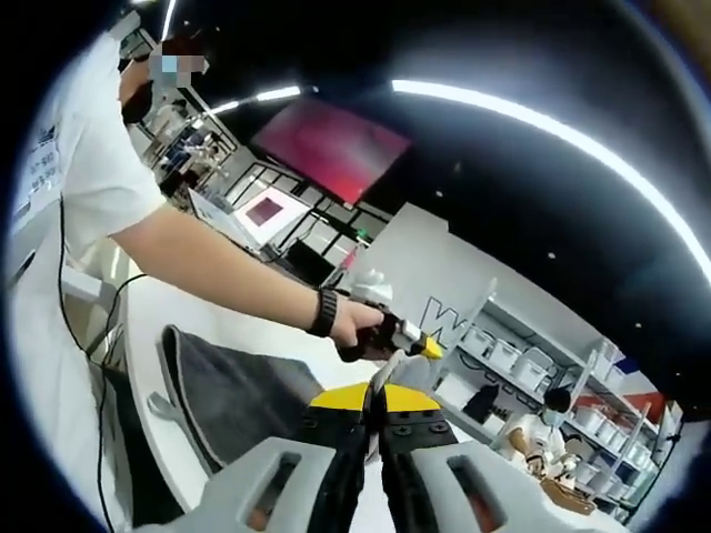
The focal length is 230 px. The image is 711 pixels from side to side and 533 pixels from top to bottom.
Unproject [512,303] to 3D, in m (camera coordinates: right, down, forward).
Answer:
(1.861, 0.342, 2.567)

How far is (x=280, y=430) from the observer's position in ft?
0.80

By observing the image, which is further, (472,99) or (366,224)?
(366,224)

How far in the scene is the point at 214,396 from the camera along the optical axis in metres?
0.21

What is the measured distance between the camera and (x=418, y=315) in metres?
2.87

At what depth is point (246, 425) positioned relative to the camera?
20.5 centimetres

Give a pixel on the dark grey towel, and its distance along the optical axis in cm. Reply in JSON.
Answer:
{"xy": [239, 393], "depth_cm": 25.1}

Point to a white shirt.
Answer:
[78,188]

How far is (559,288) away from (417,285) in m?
1.96

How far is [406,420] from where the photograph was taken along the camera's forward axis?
0.07 metres

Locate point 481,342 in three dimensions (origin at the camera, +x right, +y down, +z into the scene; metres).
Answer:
(1.179, 0.675, 2.141)

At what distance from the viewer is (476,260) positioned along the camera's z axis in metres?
2.91

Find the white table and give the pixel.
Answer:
[150, 312]

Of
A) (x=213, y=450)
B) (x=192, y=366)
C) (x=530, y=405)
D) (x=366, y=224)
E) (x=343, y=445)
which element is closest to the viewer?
(x=343, y=445)

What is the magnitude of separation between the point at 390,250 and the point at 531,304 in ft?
6.78

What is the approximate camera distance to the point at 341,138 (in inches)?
30.32

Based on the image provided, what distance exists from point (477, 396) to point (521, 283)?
1.58 m

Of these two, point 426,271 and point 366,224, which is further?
point 366,224

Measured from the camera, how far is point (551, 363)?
1692 mm

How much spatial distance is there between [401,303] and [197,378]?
2832 mm
